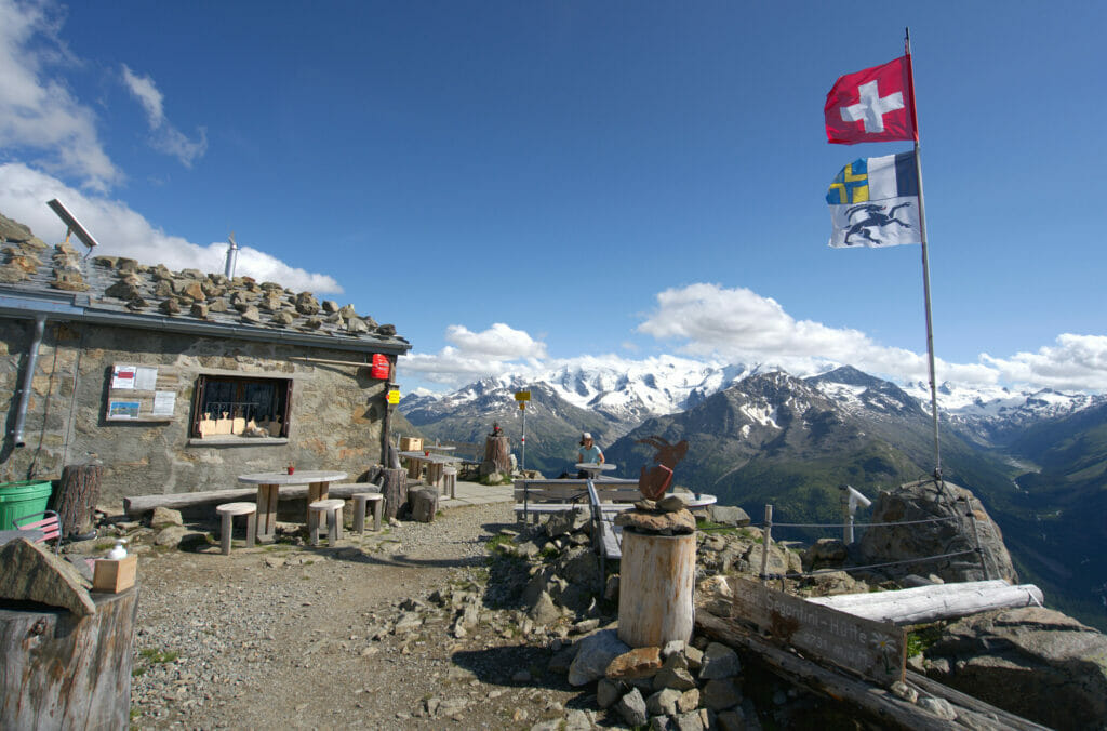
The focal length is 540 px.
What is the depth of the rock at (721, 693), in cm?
487.1
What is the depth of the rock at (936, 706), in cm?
412.9
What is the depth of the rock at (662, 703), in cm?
477.7
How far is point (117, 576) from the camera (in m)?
3.721
